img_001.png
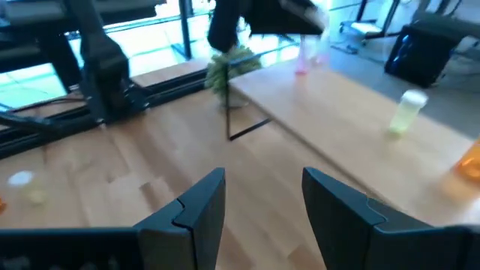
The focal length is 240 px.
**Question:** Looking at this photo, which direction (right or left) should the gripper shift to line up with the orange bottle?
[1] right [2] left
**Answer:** 1

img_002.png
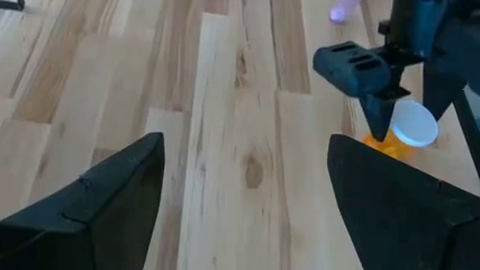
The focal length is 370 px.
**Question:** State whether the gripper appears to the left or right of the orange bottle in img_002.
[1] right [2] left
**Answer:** 2

